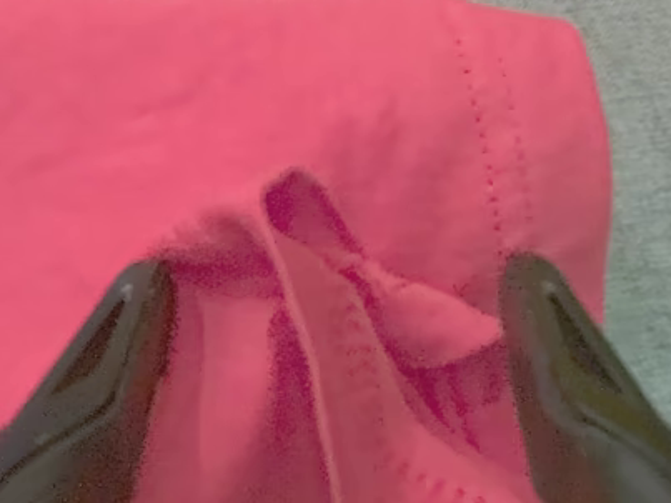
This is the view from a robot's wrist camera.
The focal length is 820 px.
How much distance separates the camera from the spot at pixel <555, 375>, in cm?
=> Its depth is about 8.8cm.
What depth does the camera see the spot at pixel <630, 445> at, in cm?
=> Roughly 7.9cm.
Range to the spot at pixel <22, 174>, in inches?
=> That's 4.9in.
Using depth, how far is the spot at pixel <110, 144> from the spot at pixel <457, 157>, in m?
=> About 0.052m.
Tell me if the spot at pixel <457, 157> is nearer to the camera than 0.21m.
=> Yes
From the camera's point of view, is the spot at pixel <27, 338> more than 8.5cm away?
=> Yes
